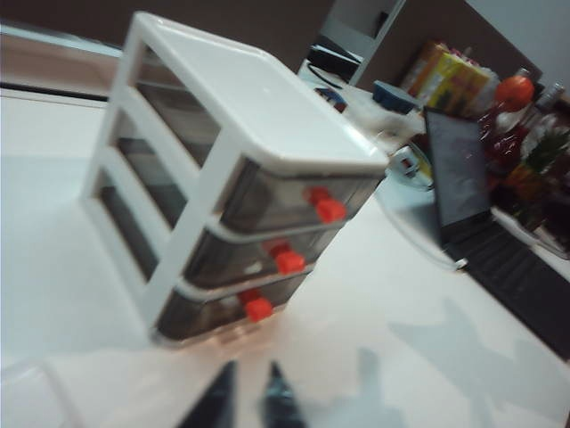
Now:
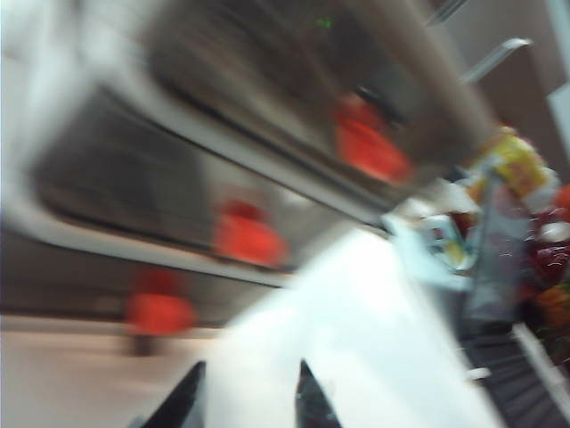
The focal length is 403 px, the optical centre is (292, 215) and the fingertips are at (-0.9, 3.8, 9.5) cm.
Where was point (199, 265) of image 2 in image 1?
[266, 281]
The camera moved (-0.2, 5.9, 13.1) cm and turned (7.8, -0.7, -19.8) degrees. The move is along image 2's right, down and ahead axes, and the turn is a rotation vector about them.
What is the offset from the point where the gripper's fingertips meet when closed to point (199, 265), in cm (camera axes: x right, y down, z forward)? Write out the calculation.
Match in image 1: (266, 281)
Lens distortion: small
Corrected for the turn = (266, 281) rotated by (-7.8, 0.7, 19.8) degrees = (239, 325)
Parallax in y = 325 - 265 = 60 px
Pixels from centre = 325 - 215 = 110 px
Depth = (focal length × move down - pixels from centre × move ahead) / parallax = (403 × 5.9 - 110 × 13.1) / 60 = (2377.7 - 1441) / 60 = 936.7 / 60 = 15.6 cm
Right of the camera = (x - centre x) × depth / focal length = (199 - 292) × 15.6 / 403 = -3.6 cm
Down from the camera = (y - centre y) × depth / focal length = (265 - 215) × 15.6 / 403 = 1.9 cm
Offset = (right, down, depth) - fingertips = (-3.6, 1.9, 15.6) - (-0.9, 3.8, 9.5) = (-2.7, -1.9, 6.1) cm
If I closed now, would that point be between the fingertips? no
